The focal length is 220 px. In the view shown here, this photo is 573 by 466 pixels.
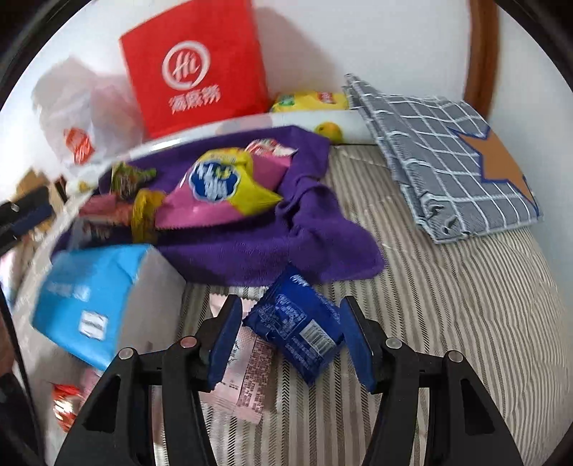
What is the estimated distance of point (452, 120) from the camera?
10.14 inches

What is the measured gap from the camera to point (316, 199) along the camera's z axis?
6.45 inches

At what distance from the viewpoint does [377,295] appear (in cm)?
14.8

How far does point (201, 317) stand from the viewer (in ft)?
0.485

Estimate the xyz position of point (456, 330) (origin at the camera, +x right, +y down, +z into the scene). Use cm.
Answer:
(12.3, 6.4, 12.0)

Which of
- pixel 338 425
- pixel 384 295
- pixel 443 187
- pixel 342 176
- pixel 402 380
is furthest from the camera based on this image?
pixel 342 176

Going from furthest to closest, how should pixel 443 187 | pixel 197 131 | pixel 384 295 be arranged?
pixel 197 131 → pixel 443 187 → pixel 384 295

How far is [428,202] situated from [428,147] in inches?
4.43

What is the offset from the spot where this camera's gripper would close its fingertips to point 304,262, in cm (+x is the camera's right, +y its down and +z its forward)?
(0.8, -2.4, 1.6)

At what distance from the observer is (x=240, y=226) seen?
0.184m

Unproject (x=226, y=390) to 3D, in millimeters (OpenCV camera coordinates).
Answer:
(-36, 83, 100)

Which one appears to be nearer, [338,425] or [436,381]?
[436,381]

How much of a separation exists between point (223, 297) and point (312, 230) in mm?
81

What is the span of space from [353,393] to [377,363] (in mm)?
63

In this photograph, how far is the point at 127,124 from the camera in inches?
11.66

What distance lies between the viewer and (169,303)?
0.136m

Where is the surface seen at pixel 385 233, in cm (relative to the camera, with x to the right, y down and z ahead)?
(8.4, -0.9, 18.4)

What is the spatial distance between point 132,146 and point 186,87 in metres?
0.170

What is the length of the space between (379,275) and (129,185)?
0.330 metres

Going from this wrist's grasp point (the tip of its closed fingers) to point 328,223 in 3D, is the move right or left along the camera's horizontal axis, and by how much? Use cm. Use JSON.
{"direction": "right", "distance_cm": 2.4}

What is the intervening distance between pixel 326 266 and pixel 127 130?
17.52 inches

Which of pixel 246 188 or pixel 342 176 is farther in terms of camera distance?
pixel 342 176

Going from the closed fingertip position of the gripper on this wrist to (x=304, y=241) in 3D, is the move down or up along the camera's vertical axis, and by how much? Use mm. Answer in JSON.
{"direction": "up", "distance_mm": 38}

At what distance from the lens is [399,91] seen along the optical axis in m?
0.347

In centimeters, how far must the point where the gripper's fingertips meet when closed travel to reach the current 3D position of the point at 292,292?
0.8

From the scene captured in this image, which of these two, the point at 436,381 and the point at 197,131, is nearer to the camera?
the point at 436,381

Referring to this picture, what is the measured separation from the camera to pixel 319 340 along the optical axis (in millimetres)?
120
